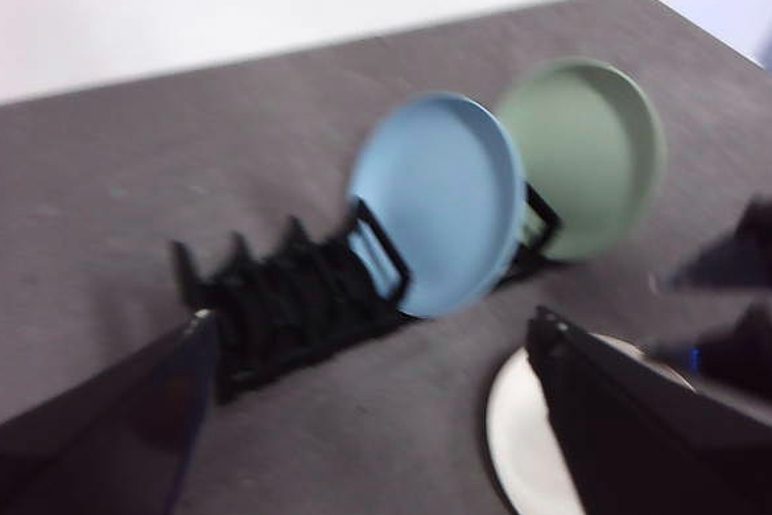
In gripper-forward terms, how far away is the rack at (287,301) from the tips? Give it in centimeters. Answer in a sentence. For the fingertips to be even with the rack at (287,301), the arm must advance 36.9 cm.
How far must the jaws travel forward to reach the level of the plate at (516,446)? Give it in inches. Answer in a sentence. Ignoring sideways offset, the plate at (516,446) is ahead of the fingertips along the gripper's pointing direction by 10.8 in.
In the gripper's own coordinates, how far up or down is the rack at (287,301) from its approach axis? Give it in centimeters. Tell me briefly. You'd move 20.1 cm down.
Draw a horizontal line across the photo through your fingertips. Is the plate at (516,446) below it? Yes.
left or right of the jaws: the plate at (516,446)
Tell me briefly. Measured against the claw, the plate at (516,446) lies right.
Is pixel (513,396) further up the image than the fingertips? No.
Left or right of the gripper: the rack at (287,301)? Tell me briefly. Measured against the claw, the rack at (287,301) lies left.
